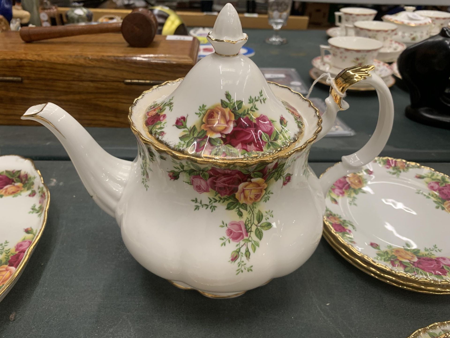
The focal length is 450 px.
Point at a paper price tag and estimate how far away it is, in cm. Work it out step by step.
Location: (179, 38)
Edges: (165, 37), (193, 38)
Size in the image = √((193 - 165)² + (38 - 37)²) = 28 px
Real size ≈ 3.8 cm
Distance from the camera = focal length × real size / size in the image = 450 × 3.8 / 28 = 61.1 cm
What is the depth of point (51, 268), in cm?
39.0
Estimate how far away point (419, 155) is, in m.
0.538
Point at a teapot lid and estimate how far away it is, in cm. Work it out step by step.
Location: (222, 105)
Edges: (135, 101), (317, 116)
Size in the image = √((317 - 135)² + (116 - 101)²) = 183 px
Real size ≈ 13.3 cm
Distance from the camera = focal length × real size / size in the image = 450 × 13.3 / 183 = 32.7 cm
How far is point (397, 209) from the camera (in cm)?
44.7
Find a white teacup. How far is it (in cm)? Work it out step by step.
Location: (350, 51)
Edges: (320, 53), (382, 46)
Size in the image = √((382 - 320)² + (53 - 46)²) = 62 px
Real size ≈ 9.0 cm
Distance from the camera = focal length × real size / size in the image = 450 × 9.0 / 62 = 65.3 cm
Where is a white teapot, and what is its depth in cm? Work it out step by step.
Location: (219, 168)
Edges: (95, 198), (389, 130)
Size in the image = √((389 - 95)² + (198 - 130)²) = 302 px
Real size ≈ 22.1 cm
Distance from the camera = focal length × real size / size in the image = 450 × 22.1 / 302 = 32.9 cm
